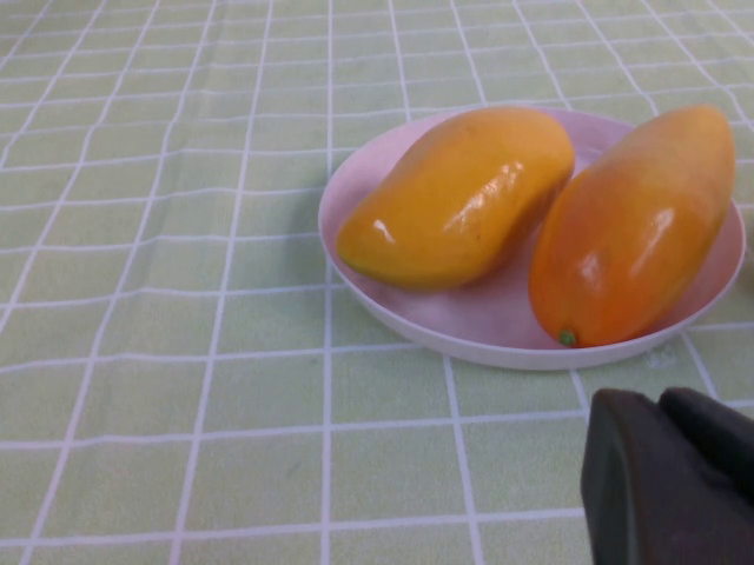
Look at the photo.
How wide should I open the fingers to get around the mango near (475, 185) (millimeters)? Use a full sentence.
The true width of the mango near (475, 185) is 62 mm.

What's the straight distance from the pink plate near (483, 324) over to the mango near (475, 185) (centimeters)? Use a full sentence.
Taking depth into account, the pink plate near (483, 324) and the mango near (475, 185) are 5.6 cm apart.

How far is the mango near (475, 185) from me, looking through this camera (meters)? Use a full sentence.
The mango near (475, 185) has a depth from the camera of 0.278 m.

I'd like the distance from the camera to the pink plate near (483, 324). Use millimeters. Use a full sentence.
The distance between the lens and the pink plate near (483, 324) is 289 mm.

